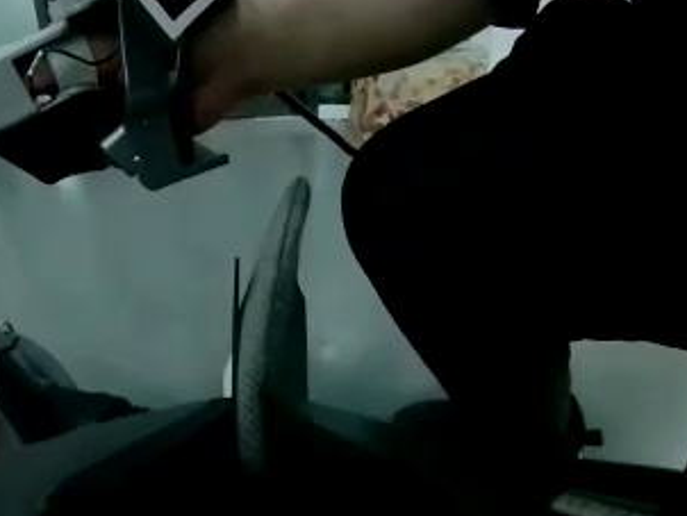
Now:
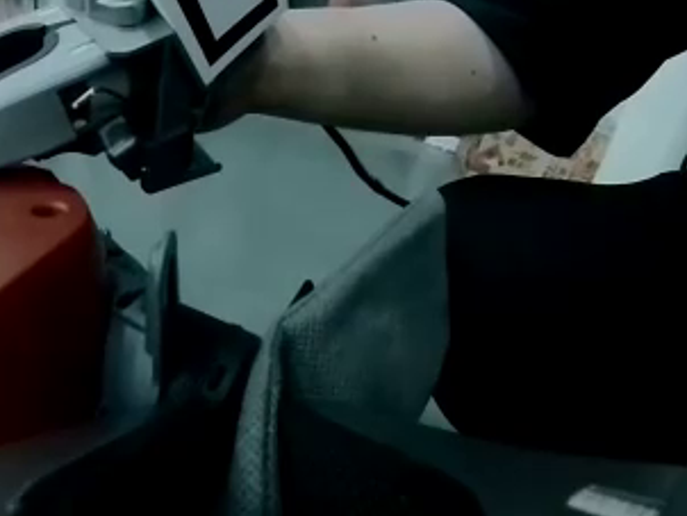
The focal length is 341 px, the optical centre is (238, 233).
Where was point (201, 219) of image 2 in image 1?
[121, 260]
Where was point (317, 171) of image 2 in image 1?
[221, 178]
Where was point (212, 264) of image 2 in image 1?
[142, 301]
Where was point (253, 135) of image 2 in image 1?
hidden
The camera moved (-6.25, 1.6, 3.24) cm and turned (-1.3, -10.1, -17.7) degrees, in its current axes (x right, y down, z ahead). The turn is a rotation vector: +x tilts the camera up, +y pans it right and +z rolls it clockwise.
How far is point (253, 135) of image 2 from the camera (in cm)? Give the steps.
Match in image 1: hidden, so can't triangulate
Depth: about 152.4 cm
